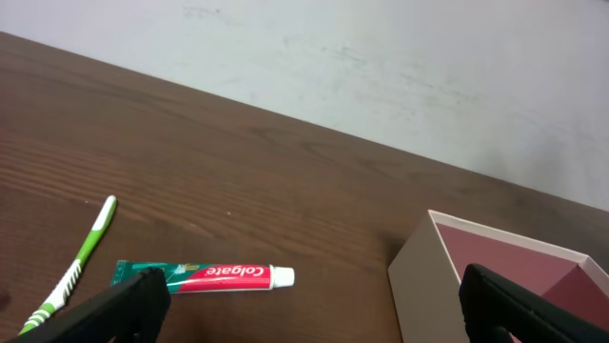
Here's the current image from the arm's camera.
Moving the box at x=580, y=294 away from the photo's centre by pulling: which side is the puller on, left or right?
right

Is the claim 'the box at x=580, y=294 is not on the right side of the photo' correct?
no

